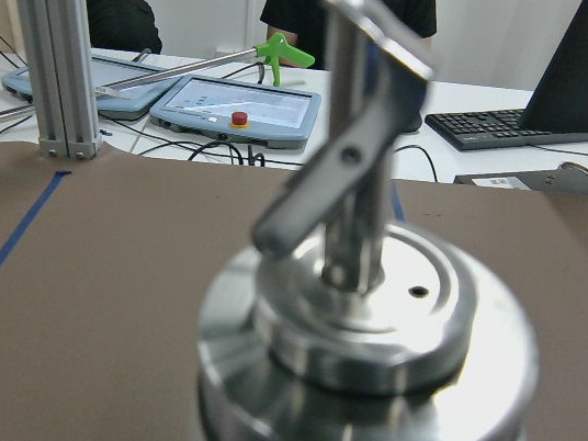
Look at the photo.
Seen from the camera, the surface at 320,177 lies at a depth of 15 cm.
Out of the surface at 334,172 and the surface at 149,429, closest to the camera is the surface at 334,172.
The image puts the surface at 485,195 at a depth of 66 cm.
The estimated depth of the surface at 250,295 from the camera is 18 cm.
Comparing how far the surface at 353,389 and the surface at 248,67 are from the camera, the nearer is the surface at 353,389.
